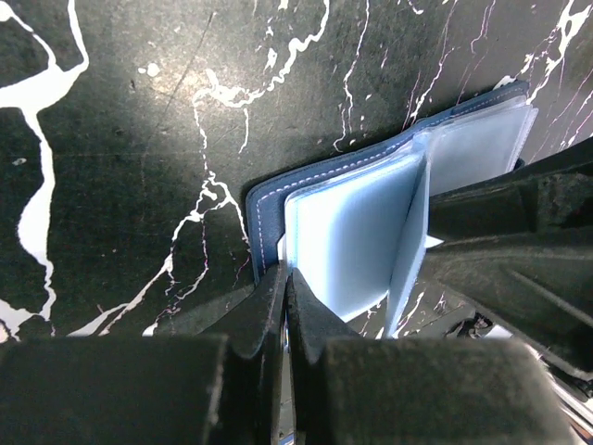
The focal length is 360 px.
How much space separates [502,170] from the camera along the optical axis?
0.629 ft

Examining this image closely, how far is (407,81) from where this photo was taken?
0.434ft

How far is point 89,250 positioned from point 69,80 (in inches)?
1.79

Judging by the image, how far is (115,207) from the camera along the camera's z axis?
0.316ft

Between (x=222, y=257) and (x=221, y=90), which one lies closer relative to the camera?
(x=221, y=90)

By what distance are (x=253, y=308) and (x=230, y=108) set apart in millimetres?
54

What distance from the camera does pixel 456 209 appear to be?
0.164 metres

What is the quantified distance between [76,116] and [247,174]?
0.165 ft

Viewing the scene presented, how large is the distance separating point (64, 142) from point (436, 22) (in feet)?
0.399

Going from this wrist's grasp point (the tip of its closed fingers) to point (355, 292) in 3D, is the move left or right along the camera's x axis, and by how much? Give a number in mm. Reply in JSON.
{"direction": "right", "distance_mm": 34}

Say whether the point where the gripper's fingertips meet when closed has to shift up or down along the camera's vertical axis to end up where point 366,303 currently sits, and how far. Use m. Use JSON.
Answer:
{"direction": "down", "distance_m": 0.022}

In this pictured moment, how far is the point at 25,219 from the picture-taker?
8.5 cm

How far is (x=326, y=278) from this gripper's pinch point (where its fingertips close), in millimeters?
21

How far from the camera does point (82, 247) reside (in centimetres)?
9.8

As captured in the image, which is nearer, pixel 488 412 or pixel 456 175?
pixel 488 412

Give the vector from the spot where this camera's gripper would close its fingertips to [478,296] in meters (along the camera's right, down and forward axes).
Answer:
(0.080, 0.011, 0.001)

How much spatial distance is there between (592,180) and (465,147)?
0.163 feet

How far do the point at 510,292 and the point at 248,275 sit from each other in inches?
4.10

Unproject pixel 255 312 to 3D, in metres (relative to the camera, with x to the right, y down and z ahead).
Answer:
(-0.009, 0.022, 0.093)

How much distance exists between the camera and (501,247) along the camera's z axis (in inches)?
5.28

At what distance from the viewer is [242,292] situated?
0.486 ft

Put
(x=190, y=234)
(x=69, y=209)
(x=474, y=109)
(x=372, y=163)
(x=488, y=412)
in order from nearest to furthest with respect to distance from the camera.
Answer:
1. (x=488, y=412)
2. (x=69, y=209)
3. (x=190, y=234)
4. (x=372, y=163)
5. (x=474, y=109)

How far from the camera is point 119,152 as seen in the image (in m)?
0.089

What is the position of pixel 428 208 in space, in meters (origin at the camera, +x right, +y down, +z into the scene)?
(0.059, -0.007, 0.154)

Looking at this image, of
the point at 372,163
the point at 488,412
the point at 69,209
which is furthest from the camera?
the point at 372,163

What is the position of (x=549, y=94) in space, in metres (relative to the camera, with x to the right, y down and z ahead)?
(0.149, -0.075, 0.206)

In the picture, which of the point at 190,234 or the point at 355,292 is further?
the point at 355,292
